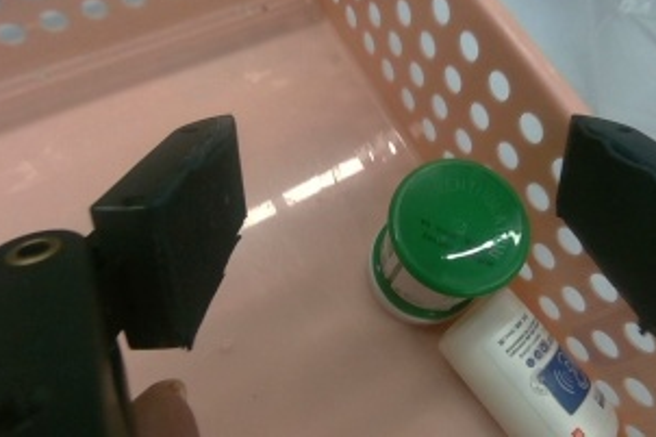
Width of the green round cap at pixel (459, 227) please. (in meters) Somewhere near 0.038 m.
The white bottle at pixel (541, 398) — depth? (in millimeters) Maybe 135 mm.
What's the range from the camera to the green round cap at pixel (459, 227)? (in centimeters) That's 12.8 cm.
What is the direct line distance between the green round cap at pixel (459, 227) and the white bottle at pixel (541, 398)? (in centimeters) About 5.7 cm, straight-line.
